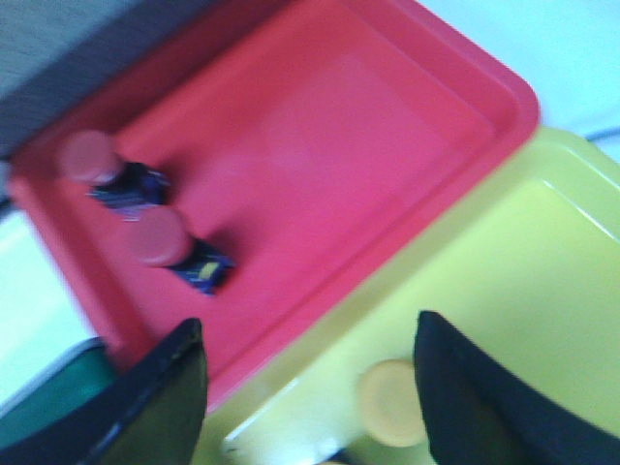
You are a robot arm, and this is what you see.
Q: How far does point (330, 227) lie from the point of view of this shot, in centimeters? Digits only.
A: 33.3
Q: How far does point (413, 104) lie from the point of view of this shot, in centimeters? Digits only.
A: 35.6
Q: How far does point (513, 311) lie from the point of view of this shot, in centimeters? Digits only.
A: 29.1
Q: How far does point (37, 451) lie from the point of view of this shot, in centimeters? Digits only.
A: 6.4
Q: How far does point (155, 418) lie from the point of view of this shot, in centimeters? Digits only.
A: 8.0
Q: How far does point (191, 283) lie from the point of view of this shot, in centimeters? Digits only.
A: 30.6
